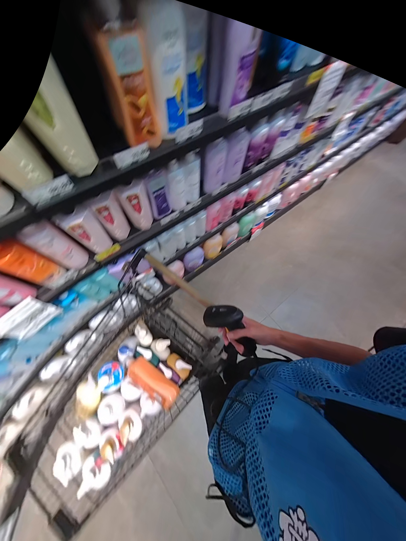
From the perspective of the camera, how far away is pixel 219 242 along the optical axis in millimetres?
1309

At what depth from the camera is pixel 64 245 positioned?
1.849 feet

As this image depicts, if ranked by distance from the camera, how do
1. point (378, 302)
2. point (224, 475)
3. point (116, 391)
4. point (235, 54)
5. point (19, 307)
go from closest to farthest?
point (224, 475) < point (235, 54) < point (19, 307) < point (116, 391) < point (378, 302)

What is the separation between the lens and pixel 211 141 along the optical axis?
1.982ft

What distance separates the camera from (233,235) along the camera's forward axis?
137.3 centimetres

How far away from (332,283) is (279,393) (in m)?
1.72

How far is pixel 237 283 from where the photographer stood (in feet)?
5.01

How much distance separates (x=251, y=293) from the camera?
1541 millimetres

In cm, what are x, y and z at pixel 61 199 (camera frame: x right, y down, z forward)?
(-34.4, -17.3, 42.1)

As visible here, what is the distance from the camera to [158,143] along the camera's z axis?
483 millimetres

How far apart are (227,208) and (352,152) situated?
81.75 inches

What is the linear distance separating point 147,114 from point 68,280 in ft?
1.91

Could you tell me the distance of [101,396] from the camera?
0.68 m

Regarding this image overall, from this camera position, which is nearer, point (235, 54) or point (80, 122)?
point (80, 122)

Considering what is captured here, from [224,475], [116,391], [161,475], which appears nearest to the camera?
[224,475]

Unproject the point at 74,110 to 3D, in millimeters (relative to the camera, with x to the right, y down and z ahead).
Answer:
(-261, -323, 352)

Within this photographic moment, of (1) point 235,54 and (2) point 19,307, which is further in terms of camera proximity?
(2) point 19,307

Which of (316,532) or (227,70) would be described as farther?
(227,70)

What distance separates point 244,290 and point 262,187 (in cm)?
81.8

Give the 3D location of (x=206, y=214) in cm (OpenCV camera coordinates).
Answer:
(1.9, -31.4, 97.1)

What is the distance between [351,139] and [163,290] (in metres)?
2.34

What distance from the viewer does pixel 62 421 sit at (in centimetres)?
74.3

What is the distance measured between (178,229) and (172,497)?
5.061ft
